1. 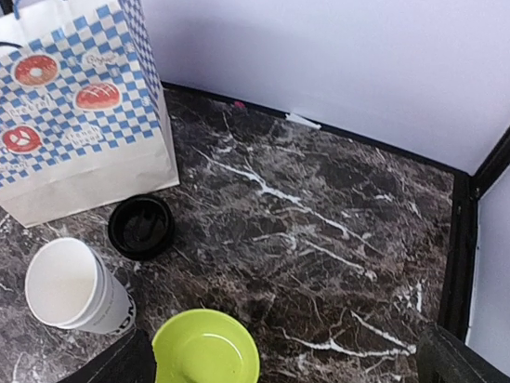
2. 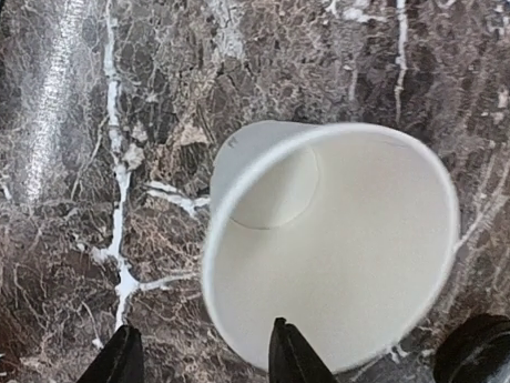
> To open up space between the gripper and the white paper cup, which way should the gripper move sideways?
left
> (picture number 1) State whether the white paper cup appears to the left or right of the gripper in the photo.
left
